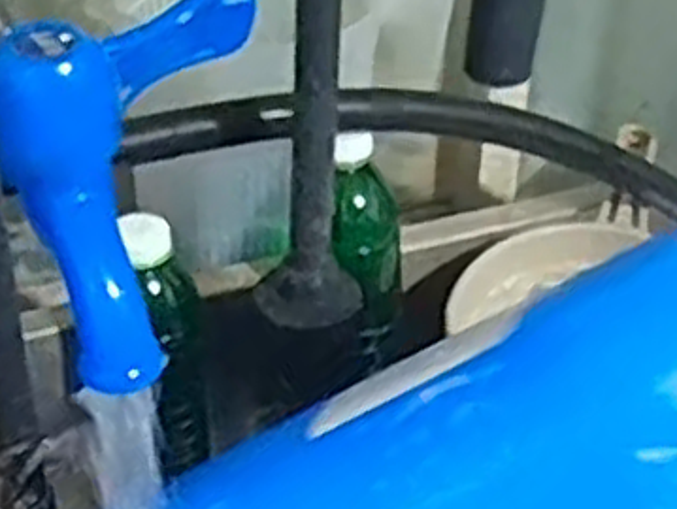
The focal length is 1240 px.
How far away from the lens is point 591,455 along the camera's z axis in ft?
1.16

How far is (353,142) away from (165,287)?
0.413ft

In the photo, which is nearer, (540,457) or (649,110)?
(540,457)

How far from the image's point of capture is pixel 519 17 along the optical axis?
1.076ft

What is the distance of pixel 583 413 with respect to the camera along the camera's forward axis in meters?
0.35

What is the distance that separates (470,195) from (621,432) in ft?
1.71

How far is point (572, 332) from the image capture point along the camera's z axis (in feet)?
1.19

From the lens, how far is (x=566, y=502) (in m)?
0.35

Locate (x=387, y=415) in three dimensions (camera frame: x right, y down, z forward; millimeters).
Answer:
(15, 50, 381)

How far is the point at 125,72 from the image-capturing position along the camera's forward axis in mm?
308

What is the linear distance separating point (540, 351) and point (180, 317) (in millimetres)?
320

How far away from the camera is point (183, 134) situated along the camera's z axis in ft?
2.00

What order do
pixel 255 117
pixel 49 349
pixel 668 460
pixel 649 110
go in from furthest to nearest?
pixel 649 110 → pixel 49 349 → pixel 255 117 → pixel 668 460

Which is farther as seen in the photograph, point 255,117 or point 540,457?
point 255,117

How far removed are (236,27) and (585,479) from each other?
160 mm

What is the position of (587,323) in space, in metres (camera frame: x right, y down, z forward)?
(0.074, 0.020, 0.364)

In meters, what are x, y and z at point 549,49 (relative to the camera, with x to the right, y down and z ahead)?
(0.142, -0.138, 0.832)

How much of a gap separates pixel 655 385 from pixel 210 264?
0.41m

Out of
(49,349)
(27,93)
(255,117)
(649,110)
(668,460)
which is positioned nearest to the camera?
(27,93)

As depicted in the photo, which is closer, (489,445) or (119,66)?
(119,66)

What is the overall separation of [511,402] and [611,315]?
40mm

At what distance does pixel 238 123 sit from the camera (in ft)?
2.01

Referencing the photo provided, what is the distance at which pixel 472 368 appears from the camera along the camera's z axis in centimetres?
37.6
